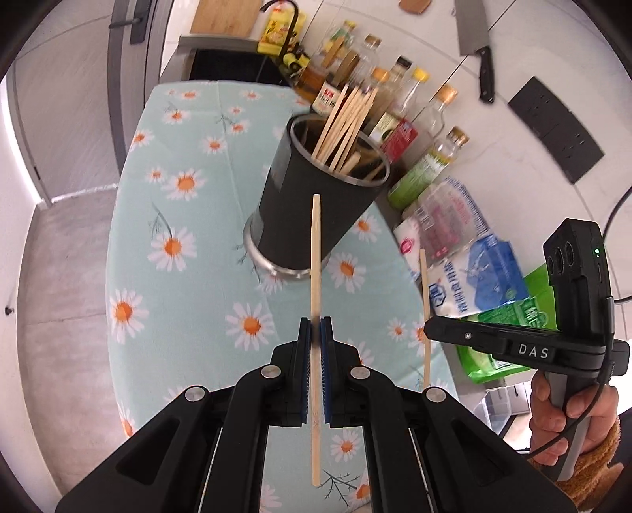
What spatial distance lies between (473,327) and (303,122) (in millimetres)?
226

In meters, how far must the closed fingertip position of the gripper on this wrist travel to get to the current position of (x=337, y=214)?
0.11

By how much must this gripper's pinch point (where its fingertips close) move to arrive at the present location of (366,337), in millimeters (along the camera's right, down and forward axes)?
(64, 61, 174)

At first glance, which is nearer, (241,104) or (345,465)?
(345,465)

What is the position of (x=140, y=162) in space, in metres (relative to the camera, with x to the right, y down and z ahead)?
(-0.275, -0.158, 0.281)

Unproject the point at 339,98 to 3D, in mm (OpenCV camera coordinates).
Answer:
(22, -164, 201)

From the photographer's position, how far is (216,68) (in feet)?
2.22

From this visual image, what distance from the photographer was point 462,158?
36.4 cm

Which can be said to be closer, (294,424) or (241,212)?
(294,424)

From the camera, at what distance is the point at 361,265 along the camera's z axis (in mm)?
356

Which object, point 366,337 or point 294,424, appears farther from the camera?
point 366,337

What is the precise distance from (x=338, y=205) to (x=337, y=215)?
13 millimetres

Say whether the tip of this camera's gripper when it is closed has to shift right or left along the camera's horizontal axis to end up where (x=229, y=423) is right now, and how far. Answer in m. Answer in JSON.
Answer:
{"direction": "left", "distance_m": 0.024}

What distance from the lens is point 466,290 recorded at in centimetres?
32.9

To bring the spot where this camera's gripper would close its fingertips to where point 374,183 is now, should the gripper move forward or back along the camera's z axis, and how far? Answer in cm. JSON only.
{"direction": "forward", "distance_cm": 5.7}

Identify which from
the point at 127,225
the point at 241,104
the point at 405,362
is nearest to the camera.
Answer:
the point at 127,225

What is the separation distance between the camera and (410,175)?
16.23 inches

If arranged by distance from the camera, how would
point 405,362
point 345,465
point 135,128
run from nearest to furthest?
point 345,465 < point 405,362 < point 135,128

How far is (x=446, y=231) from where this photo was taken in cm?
32.9

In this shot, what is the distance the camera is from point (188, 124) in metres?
0.35

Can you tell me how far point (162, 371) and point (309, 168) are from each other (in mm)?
234

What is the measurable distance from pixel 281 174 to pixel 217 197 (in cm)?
16.0

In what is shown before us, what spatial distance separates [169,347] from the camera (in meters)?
0.21

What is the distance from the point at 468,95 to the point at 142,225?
0.57m

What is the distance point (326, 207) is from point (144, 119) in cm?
43.4

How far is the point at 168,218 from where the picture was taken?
26.7 centimetres

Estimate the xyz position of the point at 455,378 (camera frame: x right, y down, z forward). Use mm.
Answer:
(233, 193, 334)
